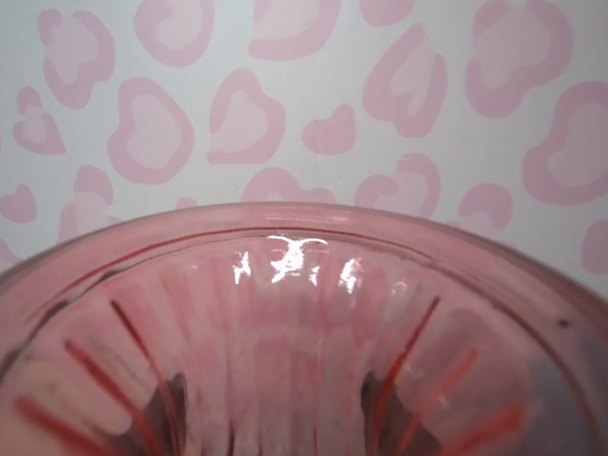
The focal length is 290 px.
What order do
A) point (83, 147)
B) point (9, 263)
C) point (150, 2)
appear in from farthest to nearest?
1. point (9, 263)
2. point (83, 147)
3. point (150, 2)

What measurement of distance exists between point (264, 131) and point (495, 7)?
0.16m

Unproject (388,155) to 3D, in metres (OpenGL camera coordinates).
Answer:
(0.058, 0.048, -0.213)

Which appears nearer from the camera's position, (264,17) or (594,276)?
(264,17)

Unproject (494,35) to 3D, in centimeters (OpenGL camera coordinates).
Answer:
(11.7, 11.3, -19.6)

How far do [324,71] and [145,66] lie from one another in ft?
0.42

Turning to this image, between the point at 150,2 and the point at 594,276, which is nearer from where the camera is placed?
the point at 150,2

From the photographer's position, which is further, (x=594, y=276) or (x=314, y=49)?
(x=594, y=276)

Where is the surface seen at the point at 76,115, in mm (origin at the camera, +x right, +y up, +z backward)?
(-176, 82, -204)

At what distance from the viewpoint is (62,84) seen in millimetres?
199

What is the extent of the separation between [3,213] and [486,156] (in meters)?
0.38

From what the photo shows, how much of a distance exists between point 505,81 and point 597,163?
8.0 centimetres

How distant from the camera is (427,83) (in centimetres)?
20.2

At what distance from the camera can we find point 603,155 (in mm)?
213

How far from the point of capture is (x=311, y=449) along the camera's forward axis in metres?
0.16

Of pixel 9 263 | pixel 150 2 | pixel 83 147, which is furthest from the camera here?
pixel 9 263

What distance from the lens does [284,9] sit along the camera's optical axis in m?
0.19

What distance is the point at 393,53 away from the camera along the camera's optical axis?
0.20 metres

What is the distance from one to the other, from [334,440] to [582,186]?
9.58 inches

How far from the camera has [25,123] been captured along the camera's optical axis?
8.04 inches

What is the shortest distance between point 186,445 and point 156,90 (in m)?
0.22

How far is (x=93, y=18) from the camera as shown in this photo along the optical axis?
0.623 feet

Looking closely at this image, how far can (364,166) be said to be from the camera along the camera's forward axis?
0.703ft
